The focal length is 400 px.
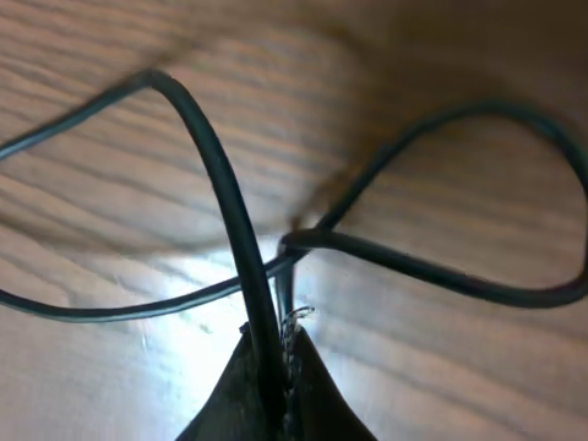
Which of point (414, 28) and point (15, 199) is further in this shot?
point (15, 199)

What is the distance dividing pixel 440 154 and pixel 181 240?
92 mm

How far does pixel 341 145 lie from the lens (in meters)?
0.128

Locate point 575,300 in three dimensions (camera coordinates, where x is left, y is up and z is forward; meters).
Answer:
(-0.089, -0.025, 0.132)

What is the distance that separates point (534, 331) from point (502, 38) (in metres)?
0.093

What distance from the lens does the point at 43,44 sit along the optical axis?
5.16 inches

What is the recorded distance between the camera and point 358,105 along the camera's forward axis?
12.5 centimetres

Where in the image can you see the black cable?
(227, 201)

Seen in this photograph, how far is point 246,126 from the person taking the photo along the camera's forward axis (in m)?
0.130

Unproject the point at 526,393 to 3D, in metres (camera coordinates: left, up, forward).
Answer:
(-0.080, -0.060, 0.142)

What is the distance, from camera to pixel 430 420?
14.9cm

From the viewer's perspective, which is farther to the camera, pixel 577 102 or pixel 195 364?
pixel 195 364

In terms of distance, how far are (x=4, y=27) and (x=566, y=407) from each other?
235 mm

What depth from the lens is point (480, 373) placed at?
142 millimetres

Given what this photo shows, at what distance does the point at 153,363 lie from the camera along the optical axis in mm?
159

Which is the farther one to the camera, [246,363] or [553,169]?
[553,169]

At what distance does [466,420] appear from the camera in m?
0.147

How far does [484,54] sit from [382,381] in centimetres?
11.3
